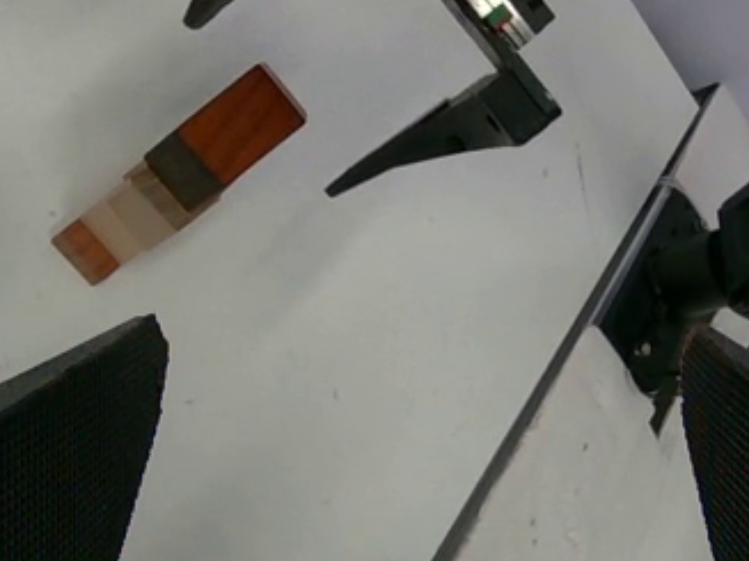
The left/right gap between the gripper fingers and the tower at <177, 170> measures 4 inches to the left.
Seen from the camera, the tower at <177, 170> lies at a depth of 14 inches.
